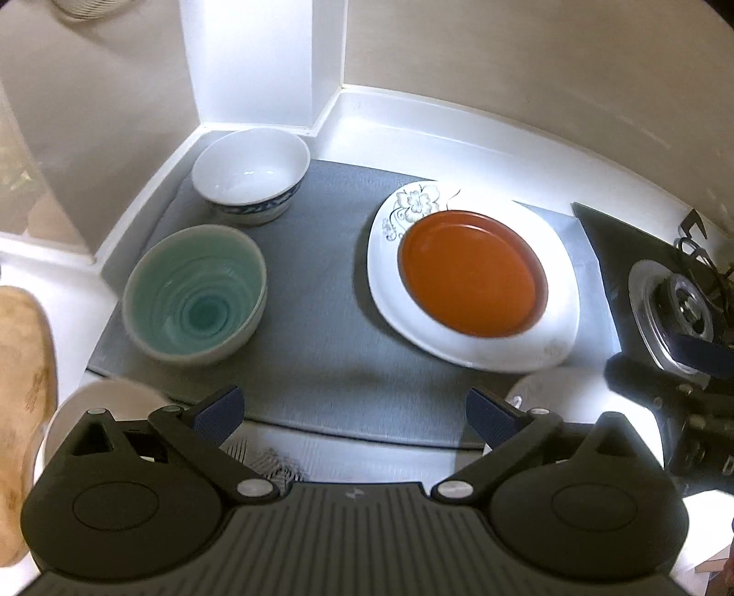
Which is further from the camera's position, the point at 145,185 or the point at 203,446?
the point at 145,185

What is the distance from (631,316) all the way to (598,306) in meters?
0.063

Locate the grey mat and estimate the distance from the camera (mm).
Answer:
(317,294), 327 mm

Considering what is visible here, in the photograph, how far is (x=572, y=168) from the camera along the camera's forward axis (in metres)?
0.444

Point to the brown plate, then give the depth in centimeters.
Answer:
[473, 271], 32.6 centimeters

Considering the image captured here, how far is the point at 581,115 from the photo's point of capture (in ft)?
1.353

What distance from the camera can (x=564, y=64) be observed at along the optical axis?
348 millimetres

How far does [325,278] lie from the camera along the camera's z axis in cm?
33.5

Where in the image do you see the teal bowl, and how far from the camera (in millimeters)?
(195, 296), 309 millimeters

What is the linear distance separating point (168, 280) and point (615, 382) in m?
0.473

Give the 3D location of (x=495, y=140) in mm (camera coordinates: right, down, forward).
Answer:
(208, -258, 456)

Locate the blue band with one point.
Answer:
(265,206)

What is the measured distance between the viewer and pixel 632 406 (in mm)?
271

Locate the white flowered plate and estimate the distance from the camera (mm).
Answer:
(555, 317), 295 mm

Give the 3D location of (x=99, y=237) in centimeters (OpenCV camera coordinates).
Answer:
(-24.4, -6.5, 24.4)

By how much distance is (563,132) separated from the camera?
17.67 inches

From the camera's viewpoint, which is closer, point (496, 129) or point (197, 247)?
point (197, 247)

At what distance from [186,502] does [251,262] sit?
26.6cm

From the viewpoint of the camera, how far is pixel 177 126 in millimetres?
299

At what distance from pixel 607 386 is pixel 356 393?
0.264 metres

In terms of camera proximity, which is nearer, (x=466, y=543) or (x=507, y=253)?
(x=466, y=543)

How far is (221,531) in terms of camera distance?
45mm
